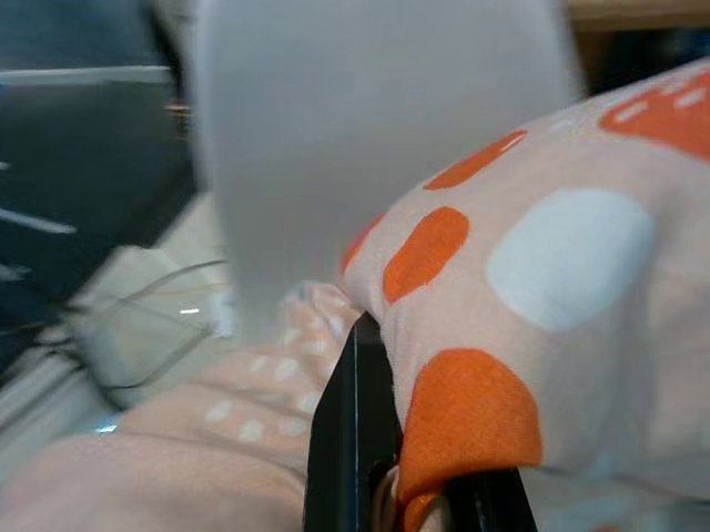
Q: Of pixel (488, 171) and pixel (210, 141), is the latter farther from the camera? Write 1 for yes and 0 for no.
A: 1
Q: Of pixel (389, 245) and pixel (222, 34), is the latter farther from the camera? Write 1 for yes and 0 for no.
A: 1
Q: Estimate depth: pixel (637, 109).
A: It's 3.3 in away.
Q: From this vantage point, how far off is pixel (701, 413)?
A: It's about 3.0 in away.
